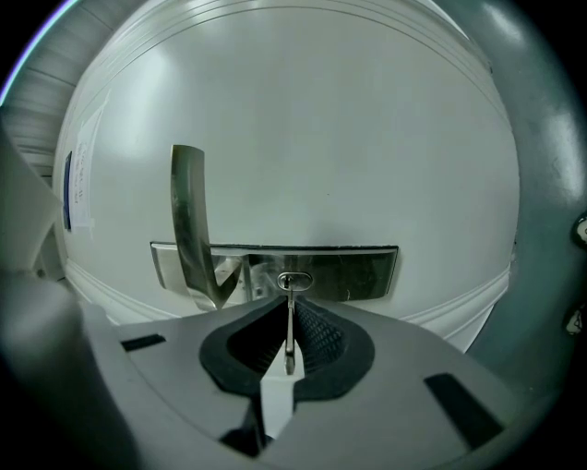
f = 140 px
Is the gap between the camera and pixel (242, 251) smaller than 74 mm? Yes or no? No.
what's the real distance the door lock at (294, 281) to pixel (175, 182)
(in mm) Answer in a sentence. The 3D distance between the door lock at (294, 281) and pixel (175, 182) comes to 136 mm.
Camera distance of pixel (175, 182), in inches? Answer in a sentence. From the viewpoint of this photo, pixel (175, 182) is 2.7 in away.
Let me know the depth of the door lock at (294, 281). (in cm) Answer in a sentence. The z-distance from the camera to the door lock at (294, 281) is 14.6 cm.
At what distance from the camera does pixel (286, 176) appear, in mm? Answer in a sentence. Pixel (286, 176) has a depth from the camera of 133 mm.
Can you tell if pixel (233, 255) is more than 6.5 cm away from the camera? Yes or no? Yes.
